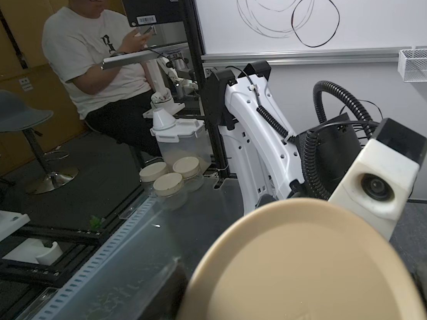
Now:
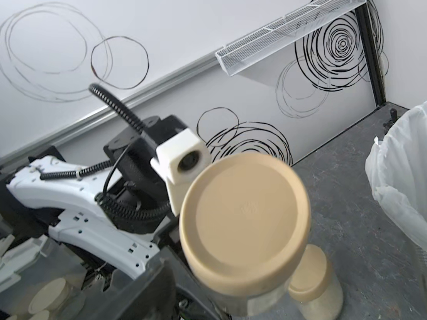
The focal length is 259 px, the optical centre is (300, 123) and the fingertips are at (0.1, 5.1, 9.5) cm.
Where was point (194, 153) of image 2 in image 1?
[390, 188]
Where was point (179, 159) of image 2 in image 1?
[369, 174]
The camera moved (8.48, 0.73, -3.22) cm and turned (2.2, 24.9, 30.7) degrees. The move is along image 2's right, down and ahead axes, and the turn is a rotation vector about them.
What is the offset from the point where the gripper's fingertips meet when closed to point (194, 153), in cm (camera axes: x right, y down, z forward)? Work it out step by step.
Same point in image 1: (390, 188)
Lens distortion: small
Corrected for the turn = (390, 188) rotated by (-2.2, -24.9, -30.7) degrees = (301, 170)
Disparity in x = 301 - 194 = 107 px
Pixels from centre = 301 - 300 = 1 px
Depth = (focal length * move right - pixels from centre * move ahead) / disparity = (259 * 8.48 - 1 * (-3.22)) / 107 = (2196.32 - (-3.22)) / 107 = 2199.54 / 107 = 20.6 cm
Right of the camera ≈ -8.4 cm
Down from the camera ≈ 2.2 cm
From the fingertips = (right, down, depth) - fingertips = (-8.4, 2.2, 20.6) - (0.1, 5.1, 9.5) = (-8.5, -2.9, 11.1) cm
Is that point where the fingertips would close? no
